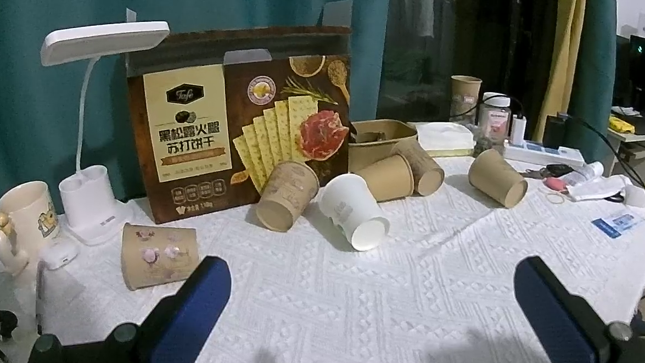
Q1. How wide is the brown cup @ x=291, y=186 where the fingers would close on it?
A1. 2.5 inches

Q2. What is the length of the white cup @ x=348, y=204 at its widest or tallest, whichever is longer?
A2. 3.9 inches

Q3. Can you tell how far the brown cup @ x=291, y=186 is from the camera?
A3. 17.3 inches

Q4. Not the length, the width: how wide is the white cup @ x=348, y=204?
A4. 2.2 inches

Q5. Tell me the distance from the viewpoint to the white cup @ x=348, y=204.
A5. 16.0 inches

